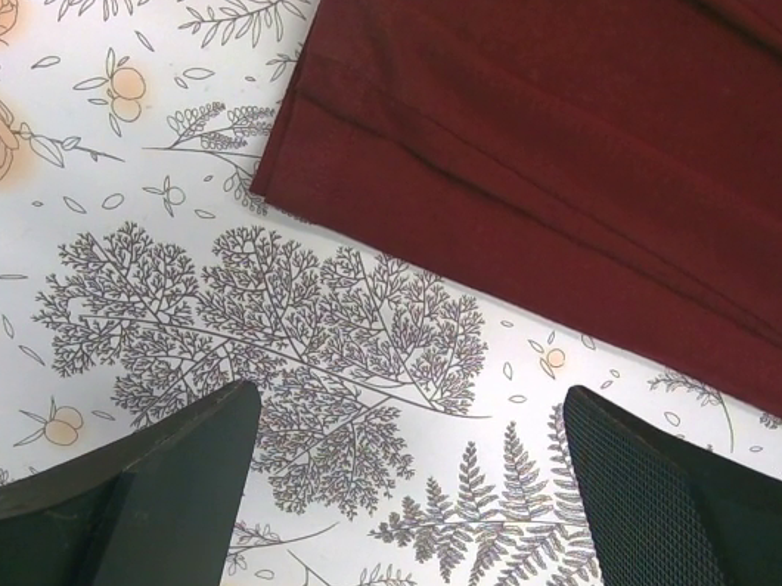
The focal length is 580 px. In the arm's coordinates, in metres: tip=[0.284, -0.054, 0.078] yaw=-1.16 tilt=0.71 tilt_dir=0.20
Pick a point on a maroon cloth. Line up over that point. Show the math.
Maroon cloth: pixel (611, 152)
Going straight down, the gripper lands at: (378, 346)
Gap right in the picture: about 0.083 m
Gap up in the picture: about 0.070 m
Picture right, in the arm's axes = (cos(yaw), sin(yaw)) = (cos(-1.16), sin(-1.16)) = (0.399, -0.917)
Picture up, in the arm's axes = (-sin(yaw), cos(yaw)) = (0.917, 0.399)
Move = gap right * picture right + gap up * picture up = 0.083 * (0.399, -0.917) + 0.070 * (0.917, 0.399) = (0.097, -0.048) m
New position = tip + move = (0.284, -0.054) + (0.097, -0.048) = (0.381, -0.102) m
Distance to move = sqrt(0.097^2 + (-0.048)^2) = 0.108 m
Lined up before moving (within 0.02 m)? 0.108 >= 0.02, so no
